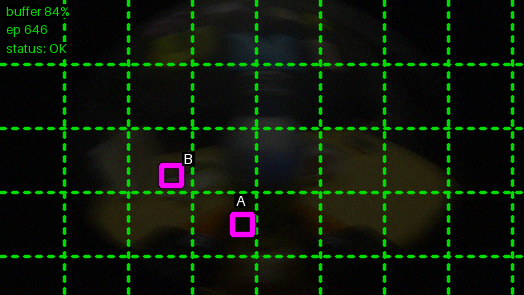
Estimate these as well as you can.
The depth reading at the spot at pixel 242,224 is 9.8 cm.
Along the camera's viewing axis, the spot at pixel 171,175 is 27.3 cm out.
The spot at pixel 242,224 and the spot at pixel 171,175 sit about 27.8 cm from each other.
